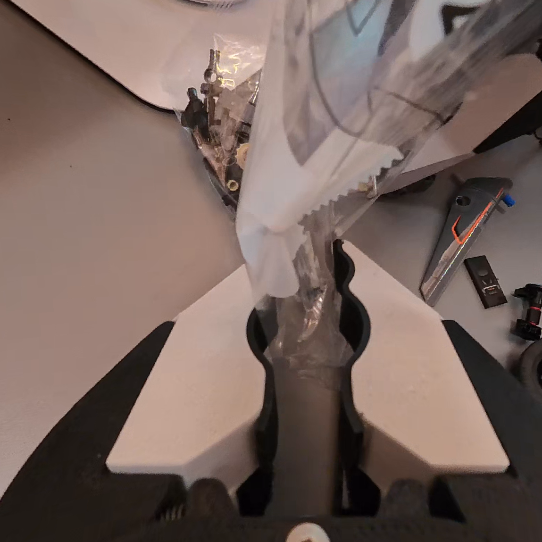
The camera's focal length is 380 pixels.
**Question:** how much farther is the point at (165, 158) compared to the grey table at (5, 224)
In millimetres, please. No need to be exact. Just the number.
**Answer:** 31

**Question:** how much farther is the point at (453, 179) compared to the point at (43, 133)
In millimetres, please. No need to be exact. Just the number.
**Answer:** 53

**Question:** how much farther is the black tile at (485, 280) compared to the point at (142, 228)
In millimetres, please. No need to be exact. Just the number.
**Answer:** 29

**Question:** How far is it from the point at (453, 179) over to the grey table at (5, 224) in millimetres? No need to be exact. Just the number.
**Answer:** 250

**Question:** Depth to the point at (421, 172), please. In millimetres, please. No need to be exact. Just the number.
**Answer:** 191

**Question:** distance camera the point at (56, 434)
In millimetres, please. No need to be exact. Just the number.
**Answer:** 71

